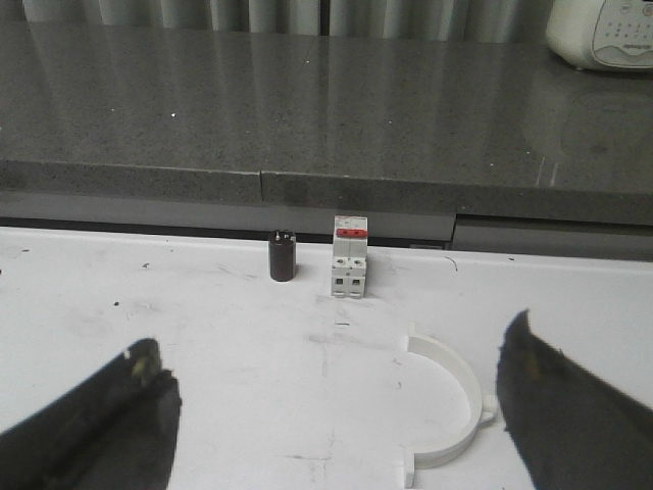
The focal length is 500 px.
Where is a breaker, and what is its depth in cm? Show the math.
Position in the image: (348, 265)
Opposite edges: (347, 295), (351, 216)
Apparent span = √((351 - 347)² + (295 - 216)²) = 79 px
True span ≈ 8.3 cm
Distance = focal length · true span / apparent span = 500 · 8.3 / 79 = 52.5 cm
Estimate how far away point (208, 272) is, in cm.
56.7
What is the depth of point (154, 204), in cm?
60.4
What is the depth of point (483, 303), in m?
0.535
